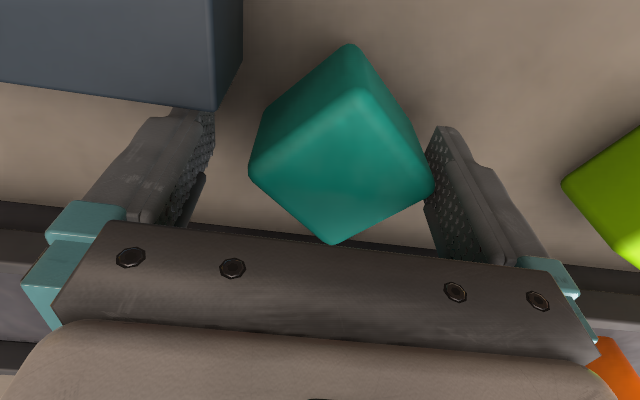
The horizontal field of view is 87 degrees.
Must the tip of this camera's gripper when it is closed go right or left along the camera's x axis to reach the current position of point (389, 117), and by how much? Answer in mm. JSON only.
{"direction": "right", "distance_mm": 22}

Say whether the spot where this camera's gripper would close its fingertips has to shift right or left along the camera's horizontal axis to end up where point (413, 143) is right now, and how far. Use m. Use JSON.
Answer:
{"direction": "right", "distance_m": 0.034}

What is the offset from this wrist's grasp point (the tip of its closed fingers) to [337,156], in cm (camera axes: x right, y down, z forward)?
(0.4, 1.4, -3.5)

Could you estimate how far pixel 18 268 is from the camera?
170mm

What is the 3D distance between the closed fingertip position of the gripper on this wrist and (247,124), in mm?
43

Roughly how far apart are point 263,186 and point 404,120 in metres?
0.07

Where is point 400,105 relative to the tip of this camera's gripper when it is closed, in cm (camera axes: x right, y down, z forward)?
(3.7, -1.7, 1.1)

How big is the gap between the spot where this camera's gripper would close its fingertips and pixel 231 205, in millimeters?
85

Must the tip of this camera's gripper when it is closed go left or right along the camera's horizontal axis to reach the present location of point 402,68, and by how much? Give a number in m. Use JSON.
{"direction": "right", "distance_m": 0.035}

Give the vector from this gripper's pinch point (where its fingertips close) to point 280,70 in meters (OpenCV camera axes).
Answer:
(-0.019, -0.029, 0.001)

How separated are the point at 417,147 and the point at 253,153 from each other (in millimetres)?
64

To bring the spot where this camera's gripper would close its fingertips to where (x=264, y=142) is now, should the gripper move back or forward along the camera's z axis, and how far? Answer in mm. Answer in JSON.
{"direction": "back", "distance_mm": 23}

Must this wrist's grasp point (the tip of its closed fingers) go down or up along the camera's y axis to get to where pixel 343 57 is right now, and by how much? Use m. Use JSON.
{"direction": "up", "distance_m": 0.026}

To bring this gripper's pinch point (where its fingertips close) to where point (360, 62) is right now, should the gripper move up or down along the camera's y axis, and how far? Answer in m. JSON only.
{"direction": "up", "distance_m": 0.022}

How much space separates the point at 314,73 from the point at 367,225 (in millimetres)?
67

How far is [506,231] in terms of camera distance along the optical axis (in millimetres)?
98

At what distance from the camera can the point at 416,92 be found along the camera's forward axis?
0.16 m

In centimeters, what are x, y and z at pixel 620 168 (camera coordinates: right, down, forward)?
(14.6, -1.5, 16.3)

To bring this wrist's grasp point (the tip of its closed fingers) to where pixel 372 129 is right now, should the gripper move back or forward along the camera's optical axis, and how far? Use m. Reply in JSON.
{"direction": "back", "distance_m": 0.042}

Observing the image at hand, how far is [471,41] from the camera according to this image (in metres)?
0.14
